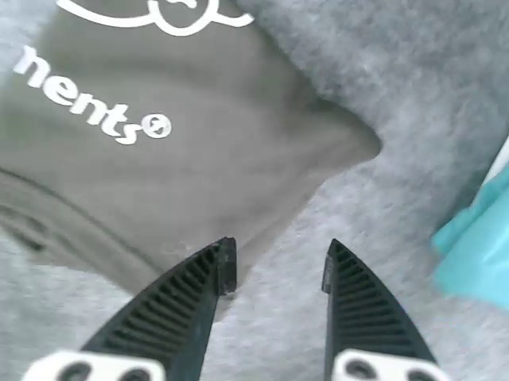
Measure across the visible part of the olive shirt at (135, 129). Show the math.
Physical size ≈ 16.9 cm
Endpoints: (38, 37), (262, 251)
Apparent size = √((262 - 38)² + (251 - 37)²) = 310 px
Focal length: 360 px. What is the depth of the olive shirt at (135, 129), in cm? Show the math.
Distance from the camera = focal length · physical size / apparent size = 360 · 16.9 / 310 = 19.6 cm
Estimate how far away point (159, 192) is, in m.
0.213
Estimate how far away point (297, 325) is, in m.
0.251
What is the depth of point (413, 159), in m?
0.200
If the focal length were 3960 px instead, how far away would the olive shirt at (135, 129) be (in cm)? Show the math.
Distance from the camera = focal length · physical size / apparent size = 3960 · 16.9 / 310 = 215.9 cm
